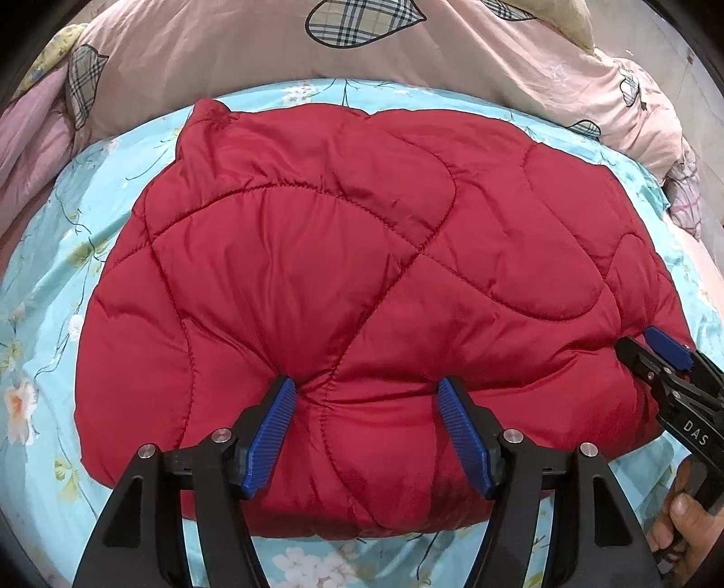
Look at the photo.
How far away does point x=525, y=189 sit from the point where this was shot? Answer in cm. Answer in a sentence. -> The range from the camera to point x=525, y=189 is 14.3 cm.
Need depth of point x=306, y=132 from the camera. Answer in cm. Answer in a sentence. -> Measured from the camera, point x=306, y=132 is 15.0 cm away.
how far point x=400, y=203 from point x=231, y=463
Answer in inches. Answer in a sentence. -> From point x=400, y=203 to point x=231, y=463 it is 4.8 in.
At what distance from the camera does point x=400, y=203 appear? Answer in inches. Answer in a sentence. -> The depth of point x=400, y=203 is 4.8 in.
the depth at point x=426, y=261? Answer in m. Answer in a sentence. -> The estimated depth of point x=426, y=261 from the camera is 0.114 m.
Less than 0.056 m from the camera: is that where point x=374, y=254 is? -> No
